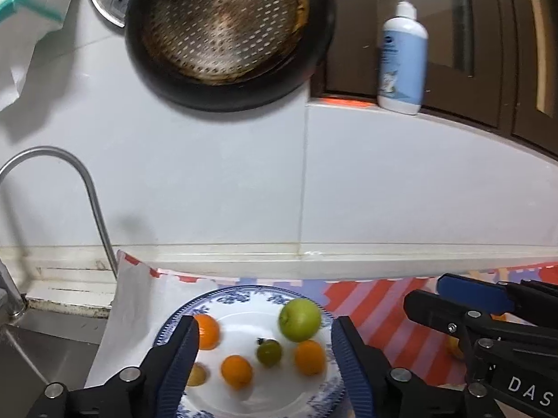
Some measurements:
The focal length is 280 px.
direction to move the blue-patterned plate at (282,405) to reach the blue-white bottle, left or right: right
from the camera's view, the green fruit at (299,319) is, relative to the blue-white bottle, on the left.
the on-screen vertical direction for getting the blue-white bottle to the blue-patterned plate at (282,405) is down
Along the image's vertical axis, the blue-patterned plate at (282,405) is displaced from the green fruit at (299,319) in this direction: down.
